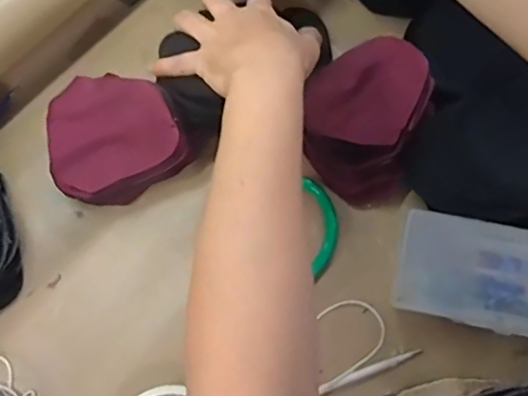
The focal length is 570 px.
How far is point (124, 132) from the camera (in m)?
0.435
